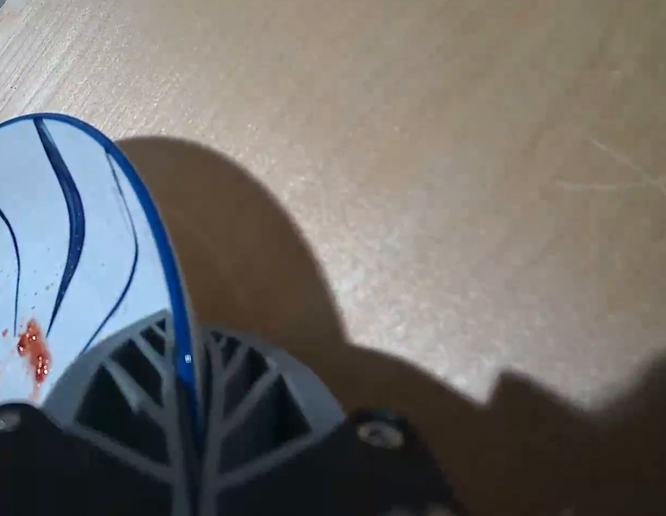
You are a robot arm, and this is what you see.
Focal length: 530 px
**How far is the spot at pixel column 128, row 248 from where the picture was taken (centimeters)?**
That's 12.2cm.

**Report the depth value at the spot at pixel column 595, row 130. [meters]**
About 0.101m from the camera.

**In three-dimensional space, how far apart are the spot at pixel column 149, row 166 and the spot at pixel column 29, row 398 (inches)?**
About 3.0in, straight-line.

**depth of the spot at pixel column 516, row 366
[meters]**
Roughly 0.098m from the viewpoint.

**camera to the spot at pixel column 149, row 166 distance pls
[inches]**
6.3in, roughly.

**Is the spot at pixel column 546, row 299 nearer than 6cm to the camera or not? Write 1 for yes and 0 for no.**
0

